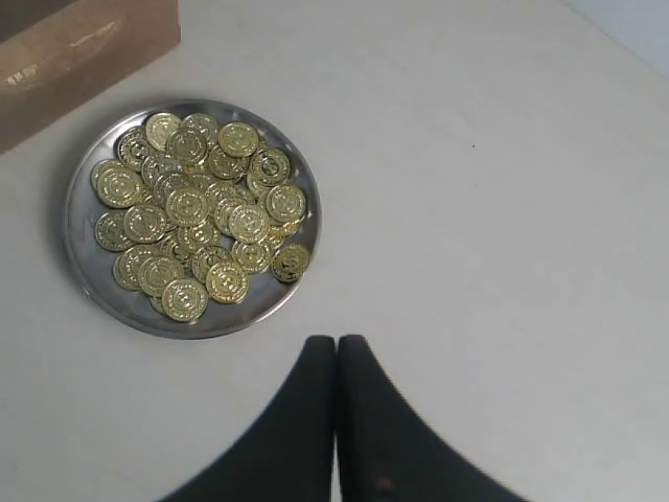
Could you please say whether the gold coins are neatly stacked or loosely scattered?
The gold coins are loosely scattered, with many overlapping one another.
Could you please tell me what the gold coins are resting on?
The gold coins are resting on a round, silver-coloured metal plate.
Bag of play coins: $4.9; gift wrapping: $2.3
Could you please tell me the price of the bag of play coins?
It costs $4.9.
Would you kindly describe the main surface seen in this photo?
It is a plain, pale, off-white surface.
how far away is the plate at (84, 261) from the camera in this shot
0.399 m
